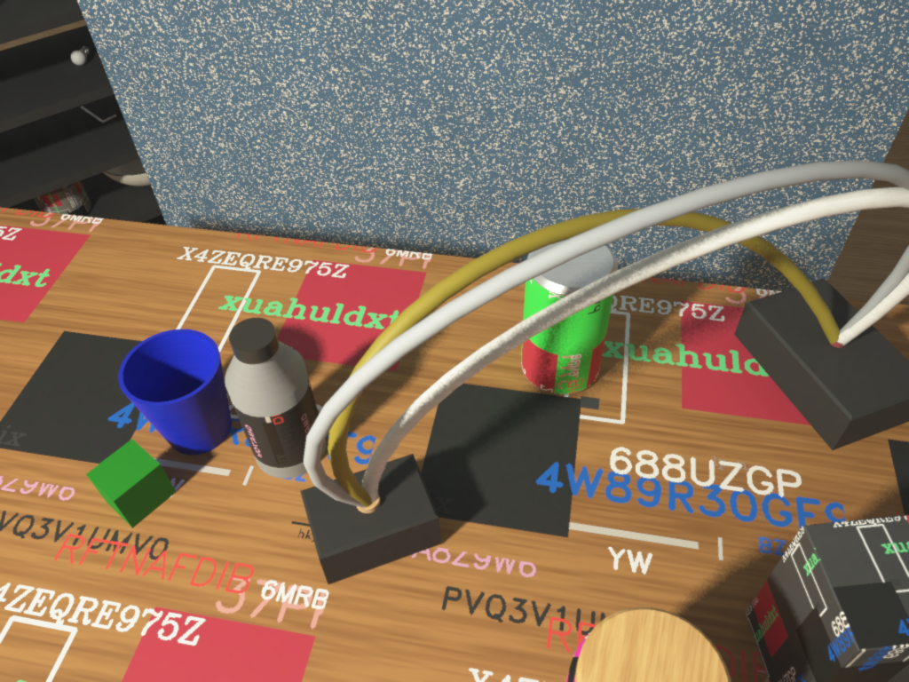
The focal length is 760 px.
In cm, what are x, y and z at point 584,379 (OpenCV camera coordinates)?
(10.4, 3.1, 61.2)

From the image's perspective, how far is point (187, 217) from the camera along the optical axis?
1.150 meters

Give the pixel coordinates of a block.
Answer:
(131, 482)

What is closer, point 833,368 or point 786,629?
point 786,629

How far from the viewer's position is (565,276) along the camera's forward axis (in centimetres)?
54.2

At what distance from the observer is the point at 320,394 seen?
0.632m

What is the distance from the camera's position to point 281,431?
53.5cm

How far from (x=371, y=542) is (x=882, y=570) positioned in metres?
0.296

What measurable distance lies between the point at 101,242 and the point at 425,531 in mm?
476

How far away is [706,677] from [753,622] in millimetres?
165

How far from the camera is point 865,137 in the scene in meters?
0.855

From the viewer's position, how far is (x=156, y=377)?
0.588 metres

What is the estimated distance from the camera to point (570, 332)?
56.4 cm

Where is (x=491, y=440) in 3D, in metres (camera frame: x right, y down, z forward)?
(0.029, 0.078, 0.598)

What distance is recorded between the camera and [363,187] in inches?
41.12

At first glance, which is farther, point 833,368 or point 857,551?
point 833,368

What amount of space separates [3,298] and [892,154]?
6.955 ft

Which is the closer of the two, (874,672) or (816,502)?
(874,672)

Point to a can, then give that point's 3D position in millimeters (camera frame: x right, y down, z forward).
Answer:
(576, 337), at (91, -3, 568)
